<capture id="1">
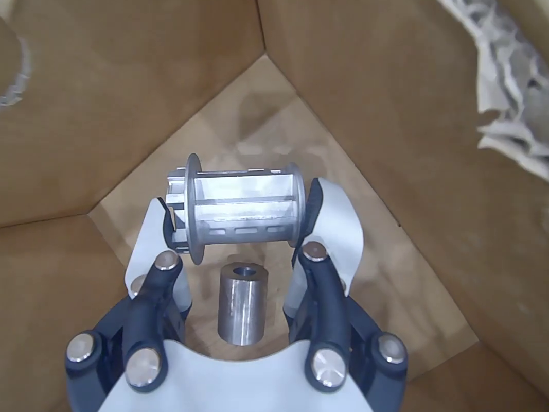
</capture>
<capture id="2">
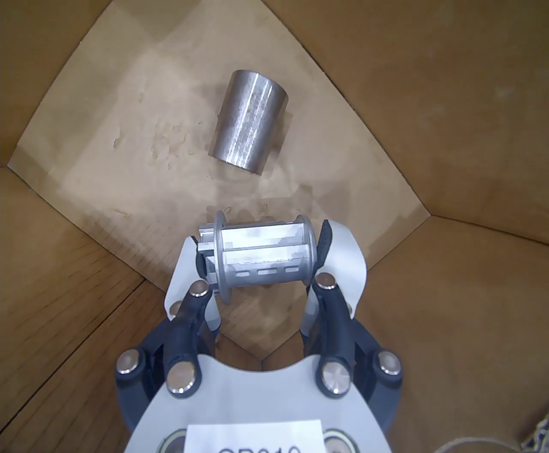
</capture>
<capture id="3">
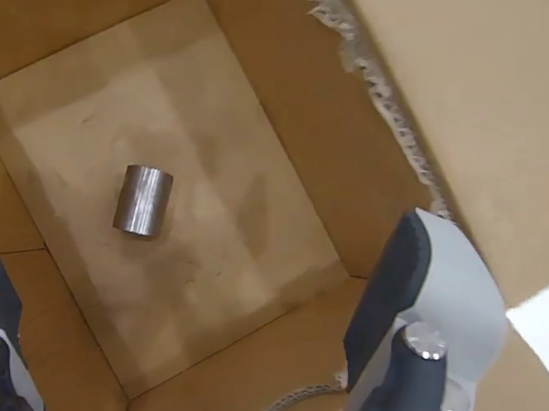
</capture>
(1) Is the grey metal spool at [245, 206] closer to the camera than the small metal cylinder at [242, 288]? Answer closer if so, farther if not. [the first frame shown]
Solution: Closer
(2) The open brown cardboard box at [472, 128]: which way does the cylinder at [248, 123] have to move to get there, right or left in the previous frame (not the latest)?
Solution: Right
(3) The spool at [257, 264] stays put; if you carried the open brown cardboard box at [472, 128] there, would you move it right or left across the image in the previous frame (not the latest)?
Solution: Left
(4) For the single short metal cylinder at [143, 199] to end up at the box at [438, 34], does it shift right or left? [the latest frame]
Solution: Right
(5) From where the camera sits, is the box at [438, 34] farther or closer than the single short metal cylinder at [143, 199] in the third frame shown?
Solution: Closer
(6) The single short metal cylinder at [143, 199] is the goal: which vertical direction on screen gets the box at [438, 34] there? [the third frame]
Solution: Down
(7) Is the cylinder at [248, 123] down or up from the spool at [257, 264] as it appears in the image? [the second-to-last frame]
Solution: Up
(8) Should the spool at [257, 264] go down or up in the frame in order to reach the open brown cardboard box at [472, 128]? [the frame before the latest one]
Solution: Up
